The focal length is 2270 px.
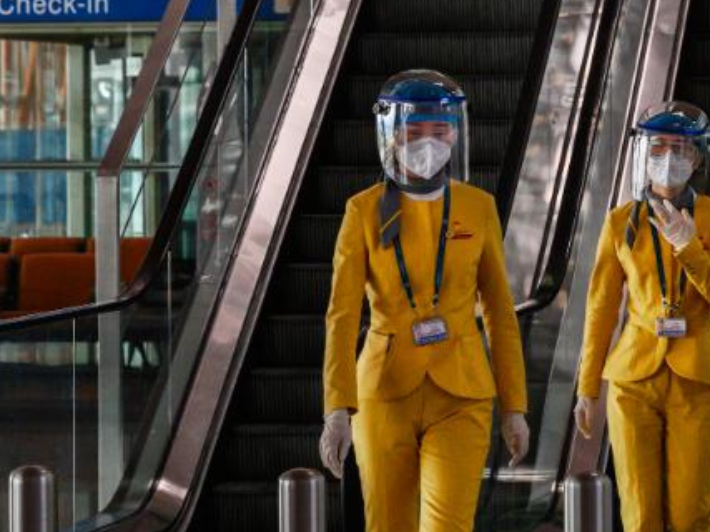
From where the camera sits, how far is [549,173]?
9794 mm

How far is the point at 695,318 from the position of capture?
23.2ft

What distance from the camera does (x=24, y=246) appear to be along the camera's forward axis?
71.9 ft

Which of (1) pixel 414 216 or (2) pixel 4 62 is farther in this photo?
(2) pixel 4 62

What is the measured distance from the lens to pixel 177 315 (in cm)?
925

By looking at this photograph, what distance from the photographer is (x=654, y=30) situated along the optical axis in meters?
11.3

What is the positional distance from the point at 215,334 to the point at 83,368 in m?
1.40

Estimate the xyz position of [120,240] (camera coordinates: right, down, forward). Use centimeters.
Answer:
(-95, -10, 917)

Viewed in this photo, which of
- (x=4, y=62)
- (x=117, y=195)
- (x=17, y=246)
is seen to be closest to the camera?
(x=117, y=195)

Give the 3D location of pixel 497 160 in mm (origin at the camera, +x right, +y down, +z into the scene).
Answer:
(685, -506, 10869)

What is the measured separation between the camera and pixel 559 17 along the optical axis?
1009 cm

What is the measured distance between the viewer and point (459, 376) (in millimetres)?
6141

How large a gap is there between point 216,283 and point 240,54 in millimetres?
1101

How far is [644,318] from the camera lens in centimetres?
706

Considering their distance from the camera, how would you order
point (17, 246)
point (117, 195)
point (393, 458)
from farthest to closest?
point (17, 246), point (117, 195), point (393, 458)

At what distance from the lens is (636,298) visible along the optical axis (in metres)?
7.14

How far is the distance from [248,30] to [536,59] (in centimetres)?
165

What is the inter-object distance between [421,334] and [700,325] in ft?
4.25

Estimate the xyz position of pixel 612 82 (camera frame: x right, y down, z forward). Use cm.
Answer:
(116, -83, 1023)

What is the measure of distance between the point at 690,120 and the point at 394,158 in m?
1.31

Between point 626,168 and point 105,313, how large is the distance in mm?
2781

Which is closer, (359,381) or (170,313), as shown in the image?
(359,381)
